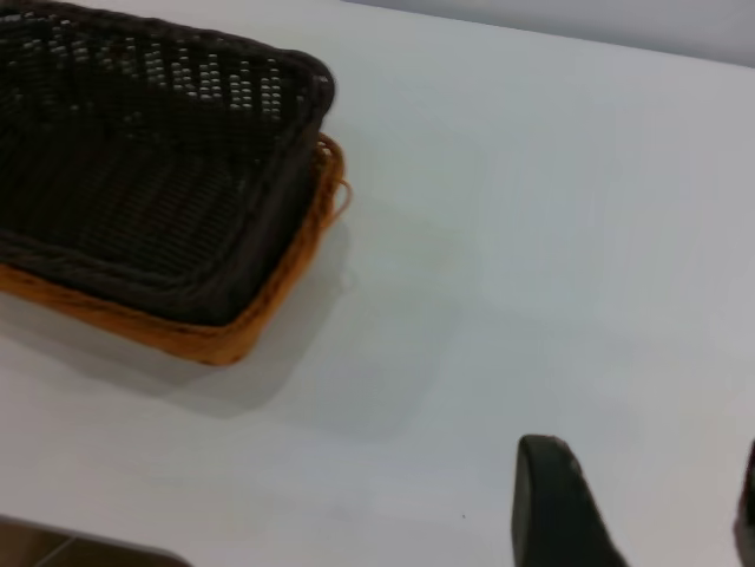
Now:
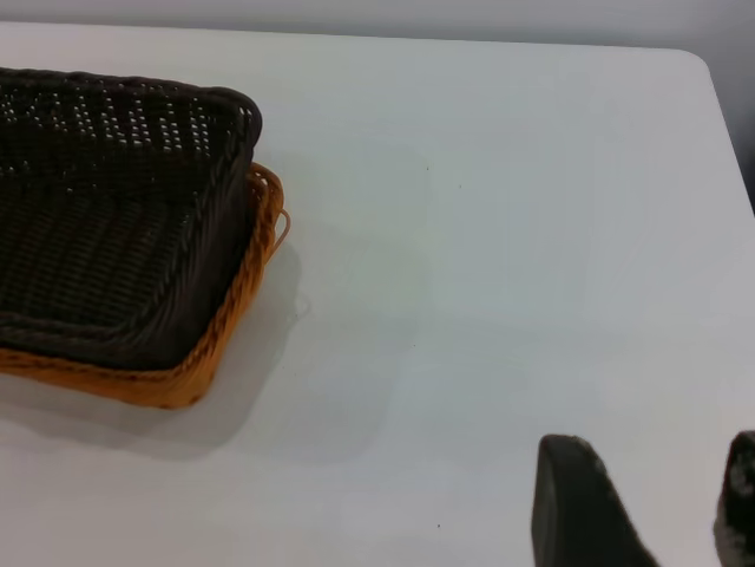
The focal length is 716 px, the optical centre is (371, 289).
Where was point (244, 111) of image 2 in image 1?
[319, 78]
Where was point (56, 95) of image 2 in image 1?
[129, 39]
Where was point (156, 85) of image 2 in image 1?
[232, 41]
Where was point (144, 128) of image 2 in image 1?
[215, 82]
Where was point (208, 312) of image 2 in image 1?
[261, 274]
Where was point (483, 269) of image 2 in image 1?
[533, 265]
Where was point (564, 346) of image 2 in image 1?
[608, 352]
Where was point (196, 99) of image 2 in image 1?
[272, 60]
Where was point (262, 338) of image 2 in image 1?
[307, 306]
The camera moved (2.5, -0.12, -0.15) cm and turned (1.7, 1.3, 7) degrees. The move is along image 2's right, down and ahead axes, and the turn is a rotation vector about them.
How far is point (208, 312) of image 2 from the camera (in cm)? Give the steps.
In image 1: (261, 274)
Lens distortion: small
Without the rotation = (261, 274) rotated by (-1.7, -1.3, -7) degrees = (245, 310)
Shift in x = 245 - 208 = 37 px
Pixels from centre = 245 - 371 = -126 px
Depth = (focal length × move right - pixels from centre × move ahead) / shift = (716 × 2.5 - (-126) × (-0.15)) / 37 = (1790 - 18.9) / 37 = 1771.1 / 37 = 47.9 cm
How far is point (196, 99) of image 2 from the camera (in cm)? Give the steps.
In image 1: (272, 60)
Lens distortion: small
Without the rotation = (272, 60) rotated by (-1.7, -1.3, -7) degrees = (231, 97)
Shift in x = 231 - 196 = 35 px
Pixels from centre = 231 - 371 = -140 px
Depth = (focal length × move right - pixels from centre × move ahead) / shift = (716 × 2.5 - (-140) × (-0.15)) / 35 = (1790 - 21) / 35 = 1769 / 35 = 50.5 cm
